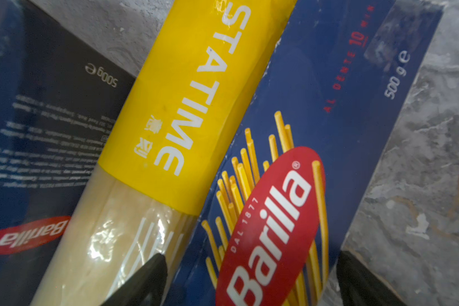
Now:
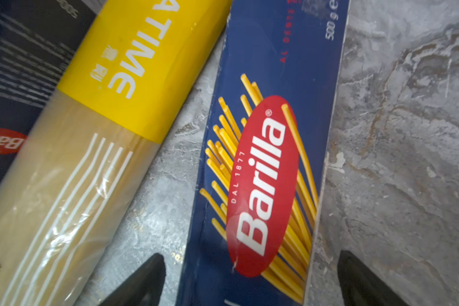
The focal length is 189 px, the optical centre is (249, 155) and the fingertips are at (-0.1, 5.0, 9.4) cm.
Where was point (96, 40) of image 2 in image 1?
[138, 110]
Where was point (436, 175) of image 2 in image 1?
out of view
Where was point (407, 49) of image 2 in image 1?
out of view
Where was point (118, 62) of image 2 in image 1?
[163, 135]
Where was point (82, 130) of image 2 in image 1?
[129, 213]
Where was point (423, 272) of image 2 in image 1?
out of view
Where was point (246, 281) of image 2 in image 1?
out of view
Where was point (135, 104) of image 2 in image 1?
[184, 181]
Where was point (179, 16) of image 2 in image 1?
[227, 77]
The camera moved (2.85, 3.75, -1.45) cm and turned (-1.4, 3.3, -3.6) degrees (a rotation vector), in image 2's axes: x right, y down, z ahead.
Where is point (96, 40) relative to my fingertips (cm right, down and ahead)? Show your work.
In image 1: (138, 110)
Lens distortion: small
Without the rotation = (138, 110) rotated by (1.4, -3.3, 3.6) degrees = (125, 96)
Parallax in y = 96 - 40 = 56 px
Pixels from centre = 96 - 155 = -59 px
Depth = (focal length * move down - pixels from centre * move ahead) / parallax = (189 * 3.75 - (-59) * (-1.45)) / 56 = (708.75 - 85.55) / 56 = 623.2 / 56 = 11.1 cm
Right of the camera ~ -9.0 cm
Down from the camera ~ -6.4 cm
From the fingertips = (right, down, depth) - fingertips = (-9.0, -6.4, 11.1) - (-0.1, 5.0, 9.4) = (-8.9, -11.4, 1.7) cm
Would the fingertips close on that exact spot? no
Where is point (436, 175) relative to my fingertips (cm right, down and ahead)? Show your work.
In image 1: out of view, so can't triangulate
Depth ~ 12.4 cm
Right of the camera ~ 12.4 cm
Down from the camera ~ 1.2 cm
From the fingertips = (right, down, depth) - fingertips = (12.4, 1.2, 12.4) - (-0.1, 5.0, 9.4) = (12.5, -3.8, 3.0) cm
Would the fingertips close on that exact spot? no
